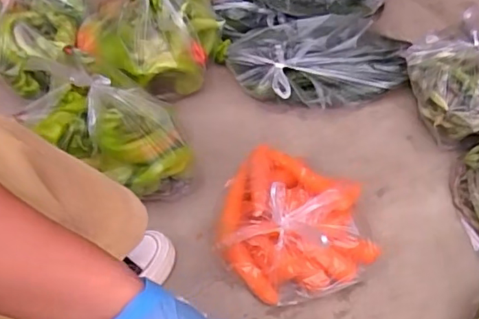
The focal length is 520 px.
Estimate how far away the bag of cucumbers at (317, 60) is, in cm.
102.6
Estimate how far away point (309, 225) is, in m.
0.787
